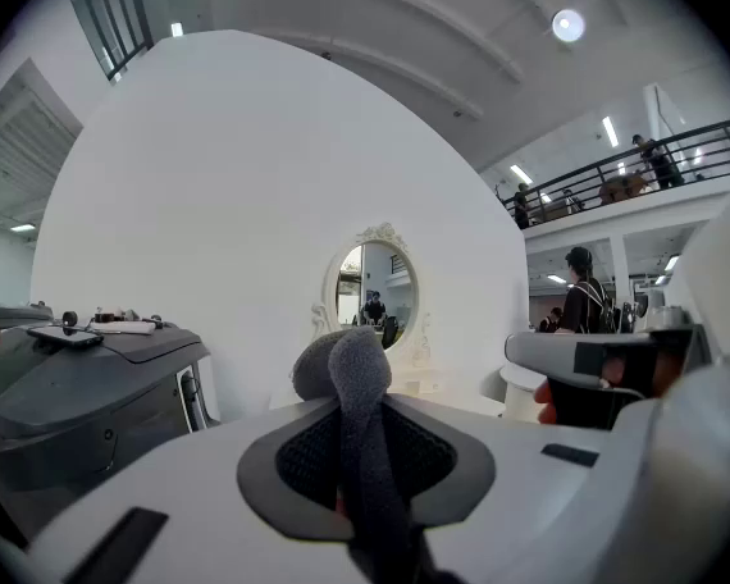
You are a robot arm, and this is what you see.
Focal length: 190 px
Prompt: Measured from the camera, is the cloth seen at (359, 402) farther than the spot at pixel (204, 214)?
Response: No

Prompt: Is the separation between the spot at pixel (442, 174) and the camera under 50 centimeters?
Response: No

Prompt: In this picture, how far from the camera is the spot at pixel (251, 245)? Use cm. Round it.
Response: 73 centimeters

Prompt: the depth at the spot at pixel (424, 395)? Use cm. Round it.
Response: 83 centimeters

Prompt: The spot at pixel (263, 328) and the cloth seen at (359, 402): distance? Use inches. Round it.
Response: 30 inches

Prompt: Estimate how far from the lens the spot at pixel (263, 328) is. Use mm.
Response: 723 millimeters

